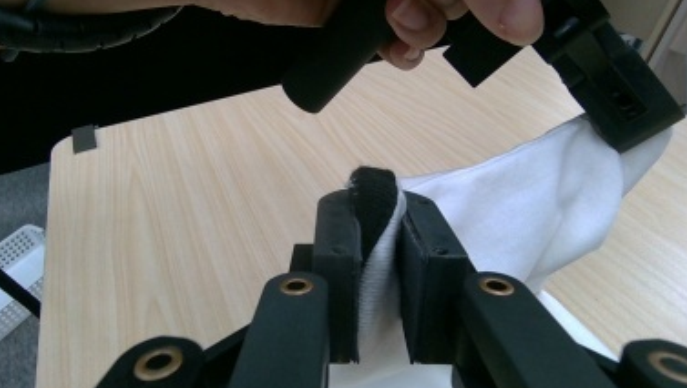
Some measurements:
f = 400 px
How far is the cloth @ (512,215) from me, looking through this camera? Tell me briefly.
The cloth @ (512,215) is at a depth of 5 inches.

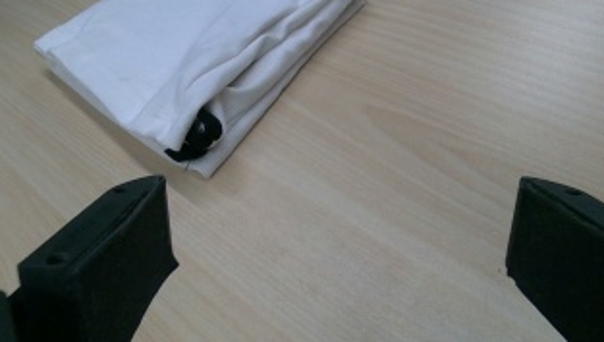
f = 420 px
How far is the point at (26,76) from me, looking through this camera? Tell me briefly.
The point at (26,76) is at a depth of 12 inches.

